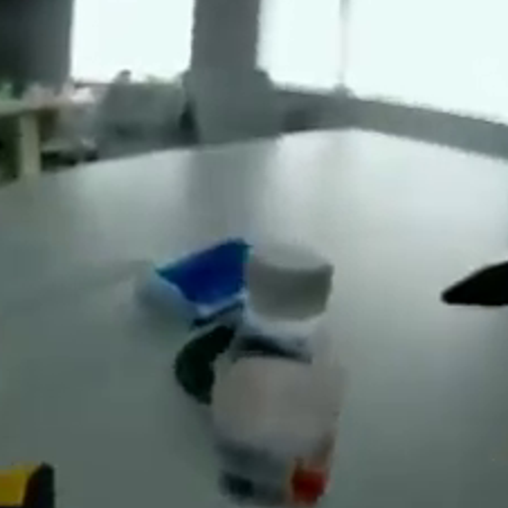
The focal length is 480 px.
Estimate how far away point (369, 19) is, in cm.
228.0
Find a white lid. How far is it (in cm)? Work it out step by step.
Pixel: (286, 275)
Edge pixels: (246, 280), (331, 280)
Apparent size = 331 − 246 = 85 px
Real size ≈ 3.1 cm
Distance from the camera = focal length × real size / apparent size = 480 × 3.1 / 85 = 17.5 cm
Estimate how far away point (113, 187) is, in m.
0.920
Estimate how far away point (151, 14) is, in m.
3.217
